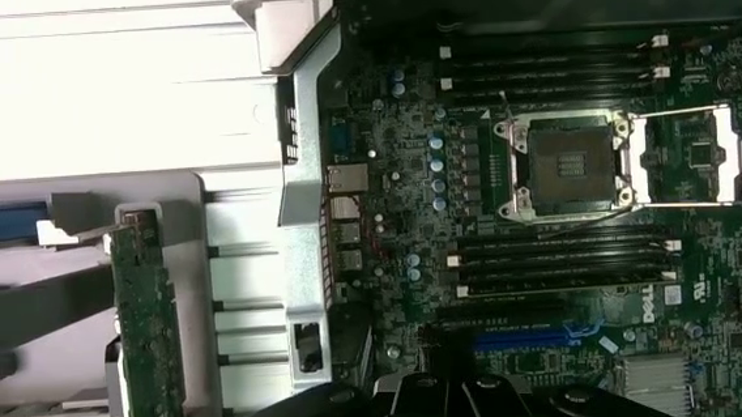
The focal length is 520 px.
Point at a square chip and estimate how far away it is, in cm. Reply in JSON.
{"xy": [570, 161], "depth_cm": 35.0}
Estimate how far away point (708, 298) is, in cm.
35.6
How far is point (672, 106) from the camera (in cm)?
35.1
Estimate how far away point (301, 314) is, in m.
0.202
